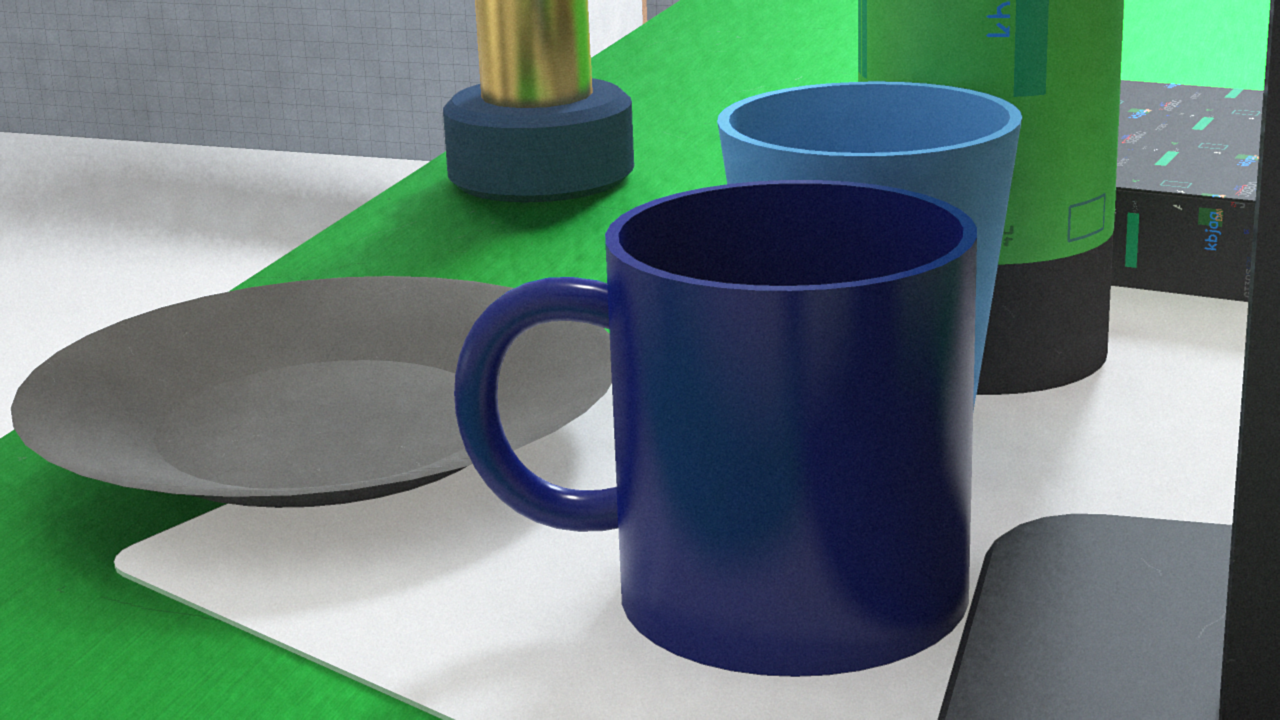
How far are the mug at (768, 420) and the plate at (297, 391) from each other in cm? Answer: 22.3
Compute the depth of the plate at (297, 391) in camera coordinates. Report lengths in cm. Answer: 60.9
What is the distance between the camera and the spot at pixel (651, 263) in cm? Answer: 48.0
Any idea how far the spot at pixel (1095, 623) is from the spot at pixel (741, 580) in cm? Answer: 7.8
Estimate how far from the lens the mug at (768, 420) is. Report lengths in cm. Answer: 42.7
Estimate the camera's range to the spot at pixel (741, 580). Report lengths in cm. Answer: 44.2
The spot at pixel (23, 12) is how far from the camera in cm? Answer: 382.1
